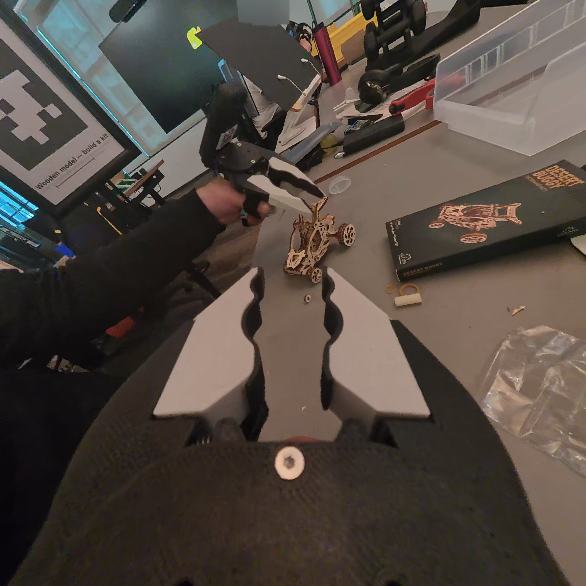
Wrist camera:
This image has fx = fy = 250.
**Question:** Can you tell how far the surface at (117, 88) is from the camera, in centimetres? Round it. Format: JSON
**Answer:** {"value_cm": 409}

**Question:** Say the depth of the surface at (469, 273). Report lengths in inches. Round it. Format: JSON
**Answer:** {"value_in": 10}

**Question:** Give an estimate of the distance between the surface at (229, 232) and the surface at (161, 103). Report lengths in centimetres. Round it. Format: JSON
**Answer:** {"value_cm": 206}

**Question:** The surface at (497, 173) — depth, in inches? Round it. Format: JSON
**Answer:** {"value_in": 13}

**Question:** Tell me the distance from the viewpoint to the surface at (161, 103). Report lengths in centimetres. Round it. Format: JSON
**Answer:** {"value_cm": 306}

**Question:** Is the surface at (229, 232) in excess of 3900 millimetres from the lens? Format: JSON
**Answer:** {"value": false}

